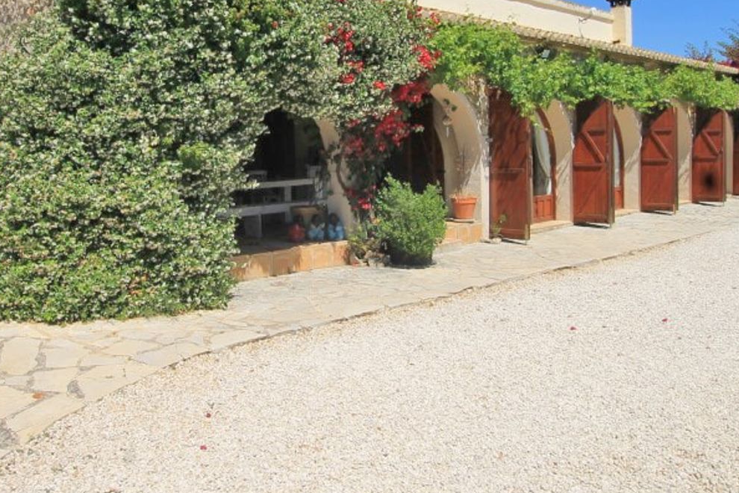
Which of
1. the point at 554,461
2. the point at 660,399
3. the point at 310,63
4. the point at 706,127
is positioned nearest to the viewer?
the point at 554,461

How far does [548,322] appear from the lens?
6.83 m

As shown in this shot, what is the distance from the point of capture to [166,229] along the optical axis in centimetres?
641

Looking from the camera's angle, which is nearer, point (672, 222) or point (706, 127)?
point (672, 222)

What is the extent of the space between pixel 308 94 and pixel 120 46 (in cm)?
214

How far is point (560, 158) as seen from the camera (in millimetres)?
13698

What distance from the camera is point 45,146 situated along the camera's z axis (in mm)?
6337

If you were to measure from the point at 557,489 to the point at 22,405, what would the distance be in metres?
3.20

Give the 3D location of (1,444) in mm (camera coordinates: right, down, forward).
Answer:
(-2067, 1105, 3931)

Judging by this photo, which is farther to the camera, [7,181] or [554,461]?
[7,181]

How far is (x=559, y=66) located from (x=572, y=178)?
9.68 feet

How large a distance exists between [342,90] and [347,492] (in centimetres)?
593

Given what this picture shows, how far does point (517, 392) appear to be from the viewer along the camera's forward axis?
16.3 feet

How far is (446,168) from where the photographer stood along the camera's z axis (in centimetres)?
1170

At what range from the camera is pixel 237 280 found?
7913 mm

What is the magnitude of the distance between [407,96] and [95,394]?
605 cm

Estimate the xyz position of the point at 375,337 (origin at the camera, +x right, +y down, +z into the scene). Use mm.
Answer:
(35, 757, 6205)

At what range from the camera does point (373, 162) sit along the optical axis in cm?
968

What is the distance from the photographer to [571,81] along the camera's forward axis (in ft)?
40.3

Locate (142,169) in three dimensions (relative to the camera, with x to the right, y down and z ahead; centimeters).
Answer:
(-215, -72, 648)

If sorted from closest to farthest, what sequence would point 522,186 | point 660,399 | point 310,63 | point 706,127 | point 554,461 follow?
1. point 554,461
2. point 660,399
3. point 310,63
4. point 522,186
5. point 706,127

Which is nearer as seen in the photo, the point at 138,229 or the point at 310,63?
the point at 138,229

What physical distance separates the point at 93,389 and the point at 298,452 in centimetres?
165
